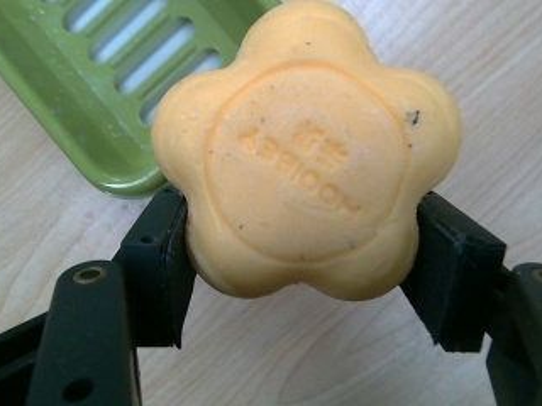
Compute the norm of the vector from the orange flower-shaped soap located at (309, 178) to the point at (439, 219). Roughly 32 mm
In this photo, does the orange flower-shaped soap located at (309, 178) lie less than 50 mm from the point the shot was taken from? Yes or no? No
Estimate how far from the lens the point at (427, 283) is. Roughly 80 mm
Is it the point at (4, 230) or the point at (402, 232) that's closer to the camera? The point at (402, 232)
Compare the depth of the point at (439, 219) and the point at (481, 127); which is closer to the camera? The point at (439, 219)
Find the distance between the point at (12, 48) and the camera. Roughly 130 mm
